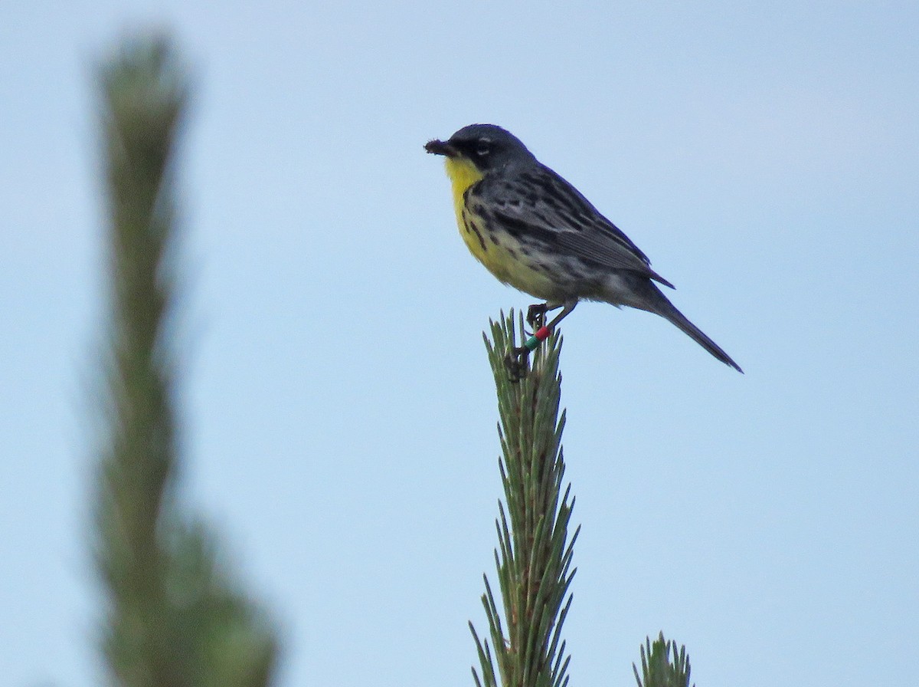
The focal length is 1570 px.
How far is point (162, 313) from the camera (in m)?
0.240
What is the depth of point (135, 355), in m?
0.239
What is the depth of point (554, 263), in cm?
53.4
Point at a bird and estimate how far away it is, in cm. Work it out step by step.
Pixel: (546, 235)
Edges: (430, 141), (741, 369)
Size in pixels = sqrt((741 - 430)^2 + (369 - 141)^2) = 386 px
Actual size: about 13.5 cm
Distance from the camera = focal length * actual size / size in pixels = 1570 * 13.5 / 386 = 54.9 cm
